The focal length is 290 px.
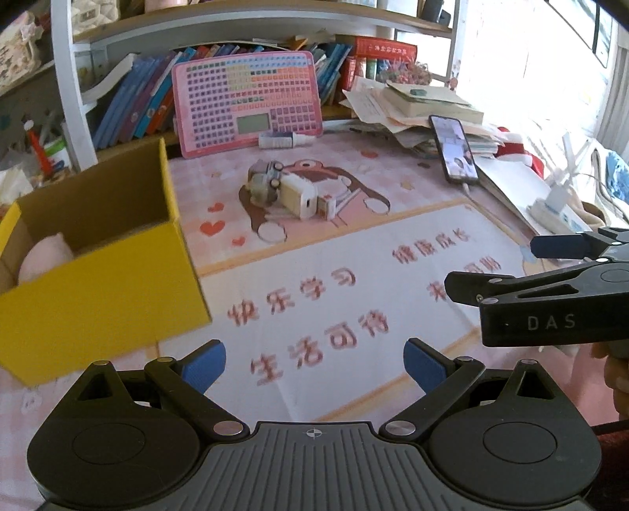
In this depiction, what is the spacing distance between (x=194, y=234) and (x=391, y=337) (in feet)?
0.88

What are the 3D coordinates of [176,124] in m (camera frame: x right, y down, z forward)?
(-0.286, -0.299, 0.499)

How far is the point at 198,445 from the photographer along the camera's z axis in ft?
0.17

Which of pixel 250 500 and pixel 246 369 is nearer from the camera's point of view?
pixel 250 500

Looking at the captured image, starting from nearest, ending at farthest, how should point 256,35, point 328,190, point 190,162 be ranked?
point 328,190
point 190,162
point 256,35

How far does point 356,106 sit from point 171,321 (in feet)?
1.87

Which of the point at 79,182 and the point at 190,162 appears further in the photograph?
the point at 190,162

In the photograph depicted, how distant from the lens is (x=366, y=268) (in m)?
0.32

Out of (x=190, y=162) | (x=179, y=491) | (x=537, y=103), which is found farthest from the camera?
(x=537, y=103)

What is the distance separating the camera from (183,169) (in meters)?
0.49

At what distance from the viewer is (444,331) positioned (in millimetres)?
265

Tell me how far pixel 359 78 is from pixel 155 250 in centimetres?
71.4

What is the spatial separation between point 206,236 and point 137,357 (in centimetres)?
17.8

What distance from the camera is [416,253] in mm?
345

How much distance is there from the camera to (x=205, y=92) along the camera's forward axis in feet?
1.60

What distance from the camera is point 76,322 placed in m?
0.17

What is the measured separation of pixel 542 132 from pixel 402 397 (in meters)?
1.65

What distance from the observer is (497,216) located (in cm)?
42.5

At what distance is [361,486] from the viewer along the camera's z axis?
0.139ft

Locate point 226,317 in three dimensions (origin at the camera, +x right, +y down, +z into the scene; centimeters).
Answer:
(-8.5, 4.4, 26.8)

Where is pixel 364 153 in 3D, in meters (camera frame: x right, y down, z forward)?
(0.100, -0.240, 0.561)

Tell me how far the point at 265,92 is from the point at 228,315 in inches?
19.78
